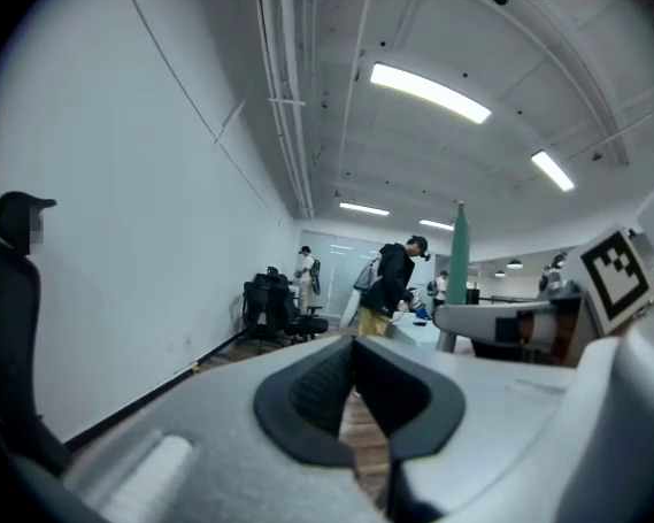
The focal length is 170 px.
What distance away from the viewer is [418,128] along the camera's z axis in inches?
86.98

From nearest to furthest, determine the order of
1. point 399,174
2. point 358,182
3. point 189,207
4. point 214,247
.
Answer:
1. point 189,207
2. point 214,247
3. point 399,174
4. point 358,182

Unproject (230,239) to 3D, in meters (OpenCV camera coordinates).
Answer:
(-1.158, -0.249, 1.948)

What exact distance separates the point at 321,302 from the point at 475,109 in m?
4.812

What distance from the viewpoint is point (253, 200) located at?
7.533 ft

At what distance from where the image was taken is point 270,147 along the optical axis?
2.327 meters

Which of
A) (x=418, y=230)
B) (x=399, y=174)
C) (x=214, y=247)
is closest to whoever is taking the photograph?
(x=214, y=247)

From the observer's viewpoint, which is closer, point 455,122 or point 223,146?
point 223,146

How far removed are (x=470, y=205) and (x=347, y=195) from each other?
3684mm

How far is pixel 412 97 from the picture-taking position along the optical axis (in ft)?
5.531

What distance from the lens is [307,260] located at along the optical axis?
418.8 cm

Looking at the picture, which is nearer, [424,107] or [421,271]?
[424,107]

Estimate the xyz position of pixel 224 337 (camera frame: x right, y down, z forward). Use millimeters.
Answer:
(-1353, 1000, 2056)

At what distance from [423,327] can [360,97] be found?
3210 mm

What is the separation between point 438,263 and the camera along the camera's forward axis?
473.4cm

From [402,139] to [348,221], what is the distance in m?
2.632

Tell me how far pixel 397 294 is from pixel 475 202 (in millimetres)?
4604

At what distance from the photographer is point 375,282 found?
156.1cm

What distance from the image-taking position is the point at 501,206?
132.57 inches

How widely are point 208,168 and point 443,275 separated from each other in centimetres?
539.3

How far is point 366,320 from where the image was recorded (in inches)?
60.94

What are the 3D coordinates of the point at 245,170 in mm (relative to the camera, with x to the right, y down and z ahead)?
(-1024, -1095, 1887)

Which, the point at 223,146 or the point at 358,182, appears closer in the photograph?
the point at 223,146
